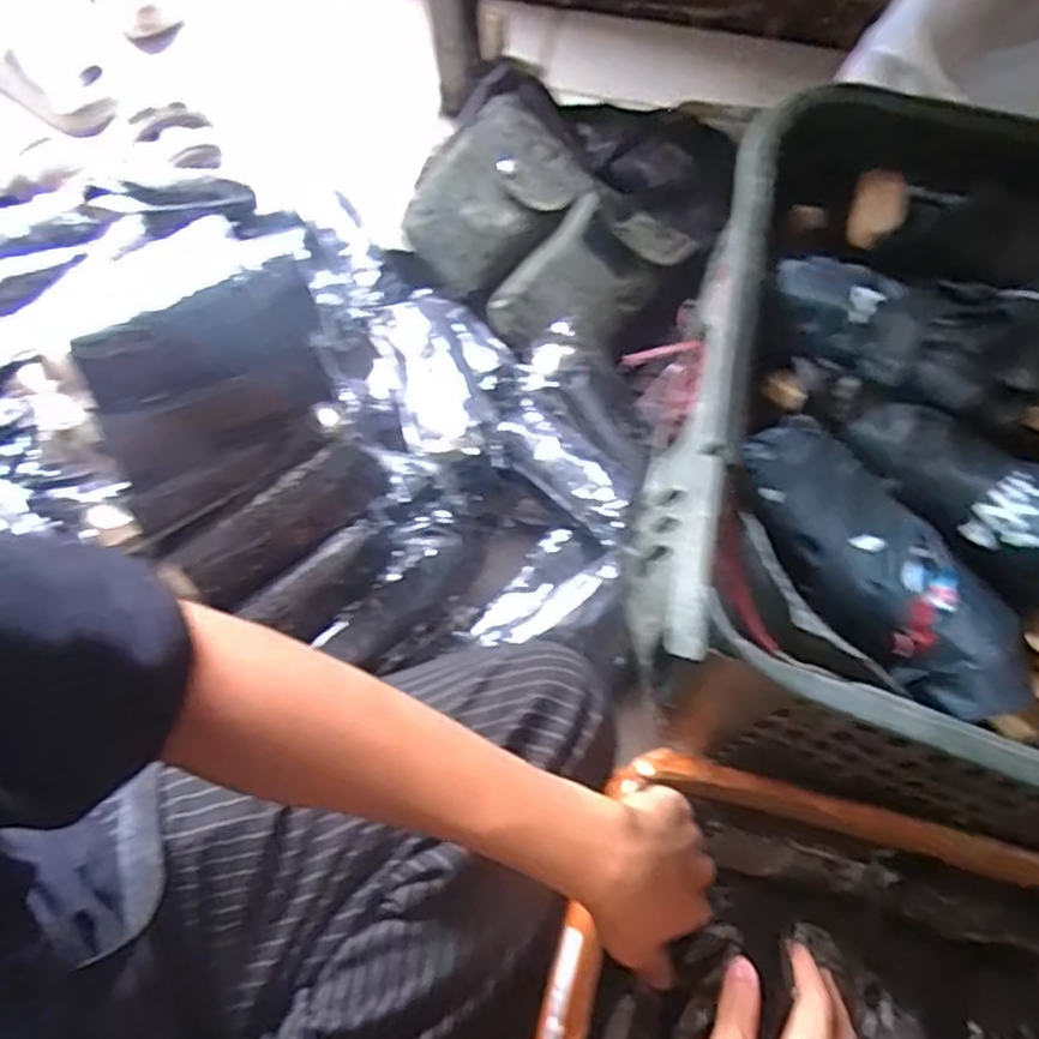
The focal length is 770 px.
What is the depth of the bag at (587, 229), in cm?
73.2
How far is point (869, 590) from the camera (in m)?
0.34
